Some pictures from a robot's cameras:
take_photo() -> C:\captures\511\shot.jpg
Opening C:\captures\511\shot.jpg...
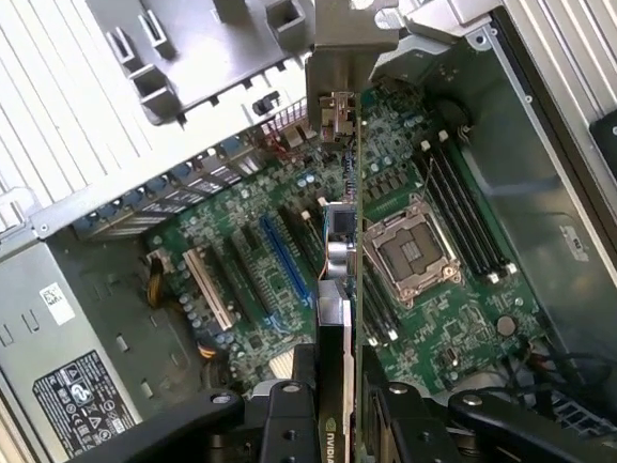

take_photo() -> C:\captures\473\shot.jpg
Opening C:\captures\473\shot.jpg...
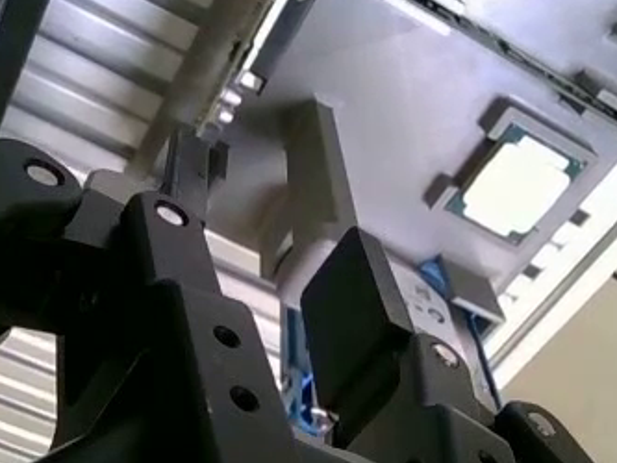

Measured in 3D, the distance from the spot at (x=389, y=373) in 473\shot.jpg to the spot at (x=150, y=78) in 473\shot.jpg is 262 mm.
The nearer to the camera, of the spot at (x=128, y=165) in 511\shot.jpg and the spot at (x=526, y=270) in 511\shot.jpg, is the spot at (x=128, y=165) in 511\shot.jpg.
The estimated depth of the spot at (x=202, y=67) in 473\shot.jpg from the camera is 343 mm.
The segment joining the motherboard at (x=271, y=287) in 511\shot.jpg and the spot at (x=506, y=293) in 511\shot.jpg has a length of 238 mm.
